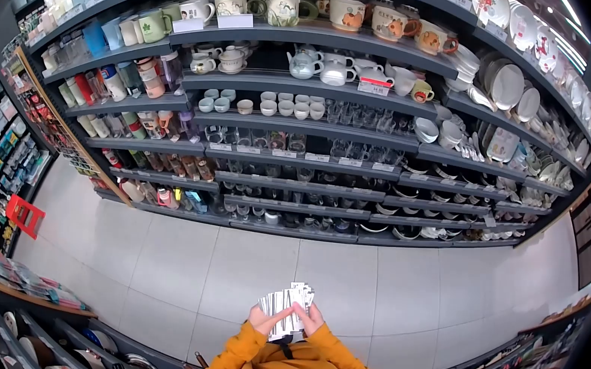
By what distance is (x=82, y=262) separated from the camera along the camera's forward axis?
129.4cm

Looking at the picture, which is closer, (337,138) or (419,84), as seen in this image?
(419,84)

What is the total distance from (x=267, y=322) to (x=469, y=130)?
49.37 inches

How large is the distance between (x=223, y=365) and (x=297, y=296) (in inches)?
8.91

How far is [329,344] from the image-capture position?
0.39m

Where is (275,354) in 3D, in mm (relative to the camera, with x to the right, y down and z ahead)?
(-35, 463, 502)

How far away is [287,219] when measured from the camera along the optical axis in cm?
147.8

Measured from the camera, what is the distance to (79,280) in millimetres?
1207

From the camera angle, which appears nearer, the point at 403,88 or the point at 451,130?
the point at 403,88

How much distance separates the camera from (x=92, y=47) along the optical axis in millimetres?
519

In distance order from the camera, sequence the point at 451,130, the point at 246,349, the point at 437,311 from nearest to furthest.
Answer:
the point at 246,349 < the point at 451,130 < the point at 437,311

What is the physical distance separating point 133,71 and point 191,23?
436 millimetres

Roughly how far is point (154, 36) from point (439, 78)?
1020mm

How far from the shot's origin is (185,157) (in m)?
1.10

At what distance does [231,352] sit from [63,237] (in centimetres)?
239.6

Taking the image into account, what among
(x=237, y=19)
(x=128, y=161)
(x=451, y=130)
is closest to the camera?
(x=237, y=19)

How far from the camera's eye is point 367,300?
4.696 feet

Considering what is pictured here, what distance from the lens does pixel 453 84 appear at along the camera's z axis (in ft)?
1.99

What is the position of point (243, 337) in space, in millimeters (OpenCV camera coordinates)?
(-95, 316, 392)

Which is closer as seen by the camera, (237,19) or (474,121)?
(237,19)

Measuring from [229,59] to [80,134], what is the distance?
1.13m

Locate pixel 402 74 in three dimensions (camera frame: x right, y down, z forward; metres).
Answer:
(0.353, -0.340, 0.620)

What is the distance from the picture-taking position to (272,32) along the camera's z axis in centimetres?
67.1
